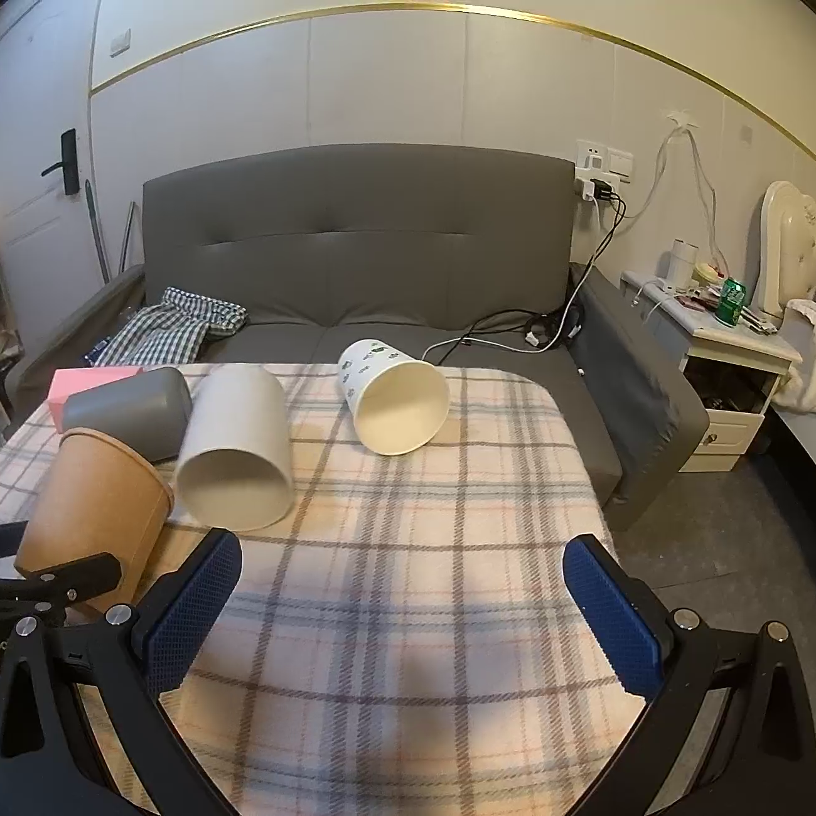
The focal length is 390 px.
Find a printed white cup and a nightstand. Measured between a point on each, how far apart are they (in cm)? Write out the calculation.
Printed white cup: pixel (395, 395), depth ≈ 27.8 cm
Nightstand: pixel (719, 358), depth ≈ 68.2 cm
Gap across the image ≈ 76.3 cm
Depth gap = 68.2 - 27.8 = 40.4 cm
Straight-line distance = √(gap across the image² + depth gap²) = √(76.3² + 40.4²) = 86.3 cm
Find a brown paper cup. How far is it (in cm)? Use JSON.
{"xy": [102, 499], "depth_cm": 15.2}
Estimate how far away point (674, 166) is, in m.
0.71
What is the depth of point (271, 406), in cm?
24.2
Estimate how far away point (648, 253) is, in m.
0.89
